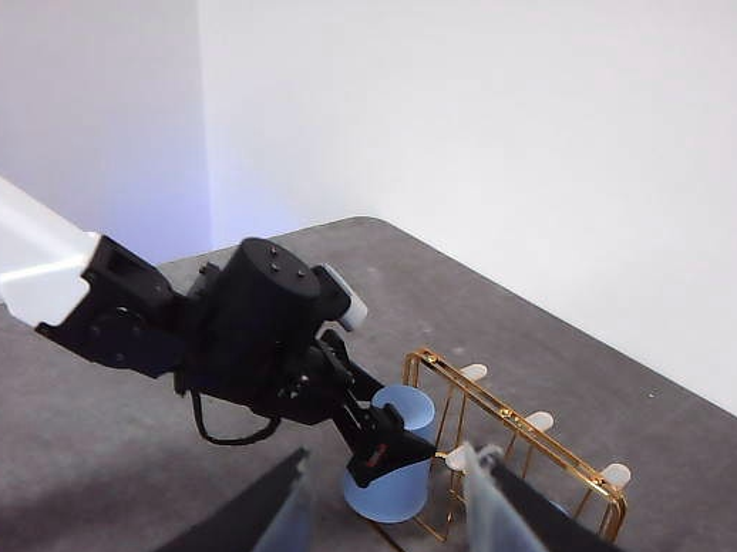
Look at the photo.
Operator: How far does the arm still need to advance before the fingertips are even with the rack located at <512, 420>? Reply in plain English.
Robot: The rack located at <512, 420>: 36.7 centimeters.
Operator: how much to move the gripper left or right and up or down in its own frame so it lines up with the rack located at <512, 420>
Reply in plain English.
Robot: Shift 9.3 centimeters to the right and 18.3 centimeters down.
